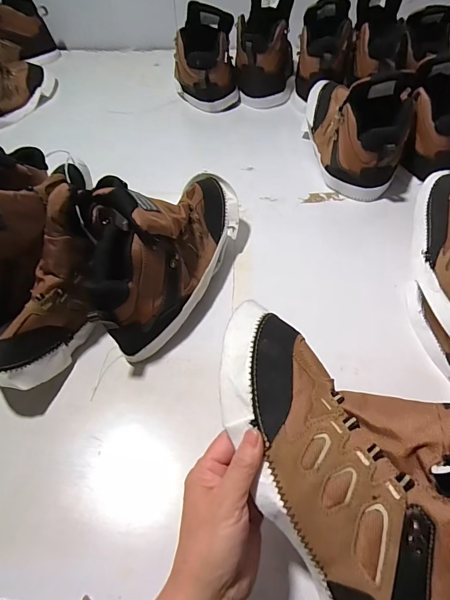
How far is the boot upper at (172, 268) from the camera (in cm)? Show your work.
Edge pixels: (129, 189), (129, 363)
Actual span ≈ 22.4 cm
Span in pixels = 363 − 189 = 174 px
Focal length ≈ 380 px
Depth = focal length × actual span ÷ span in pixels = 380 × 22.4 ÷ 174 = 48.9 cm
